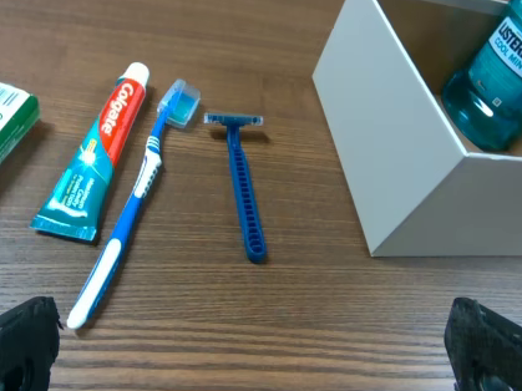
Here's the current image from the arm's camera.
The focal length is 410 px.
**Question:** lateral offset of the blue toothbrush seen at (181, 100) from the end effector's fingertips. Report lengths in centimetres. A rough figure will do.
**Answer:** 5 to the left

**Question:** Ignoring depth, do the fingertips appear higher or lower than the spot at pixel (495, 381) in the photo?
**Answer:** Higher

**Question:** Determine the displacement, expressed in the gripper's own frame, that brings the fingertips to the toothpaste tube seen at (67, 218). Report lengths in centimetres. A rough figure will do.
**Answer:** 10 to the left, 5 down and 12 forward

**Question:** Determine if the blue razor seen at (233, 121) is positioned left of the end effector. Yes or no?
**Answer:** Yes

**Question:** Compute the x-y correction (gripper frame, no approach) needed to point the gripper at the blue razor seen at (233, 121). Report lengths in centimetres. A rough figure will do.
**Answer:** 2 to the left and 2 down

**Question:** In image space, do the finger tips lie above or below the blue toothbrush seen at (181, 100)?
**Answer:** Below

